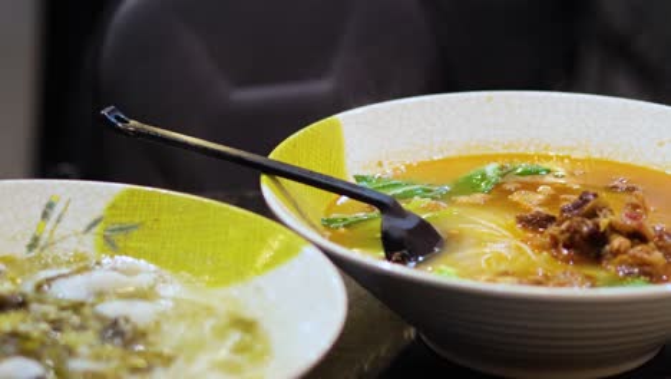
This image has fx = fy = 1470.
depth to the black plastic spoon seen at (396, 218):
64.4 cm
